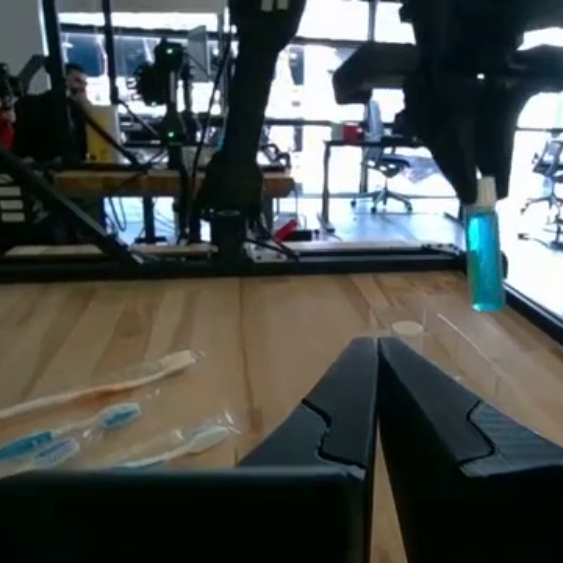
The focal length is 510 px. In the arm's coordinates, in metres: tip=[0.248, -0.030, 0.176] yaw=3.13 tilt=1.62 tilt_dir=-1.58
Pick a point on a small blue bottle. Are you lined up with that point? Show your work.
Small blue bottle: pixel (480, 213)
Going straight down, the gripper lands: below the picture
Offset right in the picture ~ 0.085 m
Offset up in the picture ~ 0.238 m
Picture right, in the arm's axes = (cos(yaw), sin(yaw)) = (cos(3.13), sin(3.13)) = (-1.000, 0.012)
Picture up, in the arm's axes = (-sin(yaw), cos(yaw)) = (-0.012, -1.000)
Move = offset right * picture right + offset up * picture up = 0.085 * (-1.000, 0.012) + 0.238 * (-0.012, -1.000) = (-0.088, -0.237) m
New position = tip + move = (0.248, -0.030) + (-0.088, -0.237) = (0.160, -0.267) m
Length of the move = sqrt((-0.088)**2 + (-0.237)**2) = 0.253 m
Lined up (within 0.02 m)? 0.253 >= 0.02, so no
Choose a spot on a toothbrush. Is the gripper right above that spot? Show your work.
Toothbrush: pixel (118, 415)
Going straight down, the gripper lands: below the picture
Offset right in the picture ~ -0.183 m
Offset up in the picture ~ 0.250 m
Picture right, in the arm's axes = (cos(yaw), sin(yaw)) = (cos(3.13), sin(3.13)) = (-1.000, 0.012)
Picture up, in the arm's axes = (-sin(yaw), cos(yaw)) = (-0.012, -1.000)
Move = offset right * picture right + offset up * picture up = -0.183 * (-1.000, 0.012) + 0.250 * (-0.012, -1.000) = (0.180, -0.252) m
New position = tip + move = (0.248, -0.030) + (0.180, -0.252) = (0.428, -0.282) m
Length of the move = sqrt(0.180**2 + (-0.252)**2) = 0.310 m
Lined up (within 0.02 m)? 0.310 >= 0.02, so no
